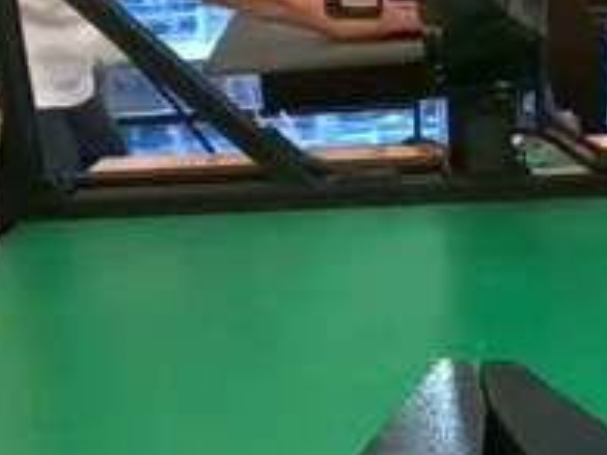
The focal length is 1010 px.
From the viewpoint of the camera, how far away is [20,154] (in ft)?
2.596

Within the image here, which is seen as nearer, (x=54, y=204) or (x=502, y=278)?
(x=502, y=278)

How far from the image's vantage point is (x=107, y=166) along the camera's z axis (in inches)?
34.51

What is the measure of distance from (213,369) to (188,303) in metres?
0.100

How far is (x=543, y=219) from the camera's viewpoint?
70.9 centimetres

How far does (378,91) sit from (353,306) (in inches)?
11.09

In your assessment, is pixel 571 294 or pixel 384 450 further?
pixel 571 294

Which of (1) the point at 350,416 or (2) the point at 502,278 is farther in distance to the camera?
(2) the point at 502,278

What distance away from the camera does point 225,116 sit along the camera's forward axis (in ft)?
2.554

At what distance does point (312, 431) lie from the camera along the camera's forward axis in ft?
1.511

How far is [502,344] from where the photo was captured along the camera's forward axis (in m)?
0.524

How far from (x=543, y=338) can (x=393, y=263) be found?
0.489 ft

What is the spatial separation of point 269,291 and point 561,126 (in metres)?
0.309

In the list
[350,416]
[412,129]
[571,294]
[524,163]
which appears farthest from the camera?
[412,129]

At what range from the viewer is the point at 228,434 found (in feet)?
1.528

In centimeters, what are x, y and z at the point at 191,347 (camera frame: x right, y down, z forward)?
(-6.0, 6.6, 55.9)

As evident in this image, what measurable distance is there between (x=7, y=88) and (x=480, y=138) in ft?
1.156

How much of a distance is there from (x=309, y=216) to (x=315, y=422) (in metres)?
0.311

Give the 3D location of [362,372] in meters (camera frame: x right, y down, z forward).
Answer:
(0.031, 0.074, 0.513)

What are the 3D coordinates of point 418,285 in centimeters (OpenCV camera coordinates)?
(7.2, 3.5, 61.6)

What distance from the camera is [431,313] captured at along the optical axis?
57.3 cm

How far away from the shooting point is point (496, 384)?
0.095 m

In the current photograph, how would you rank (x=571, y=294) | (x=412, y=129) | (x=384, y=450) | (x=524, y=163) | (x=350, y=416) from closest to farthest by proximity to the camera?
(x=384, y=450) → (x=350, y=416) → (x=571, y=294) → (x=524, y=163) → (x=412, y=129)
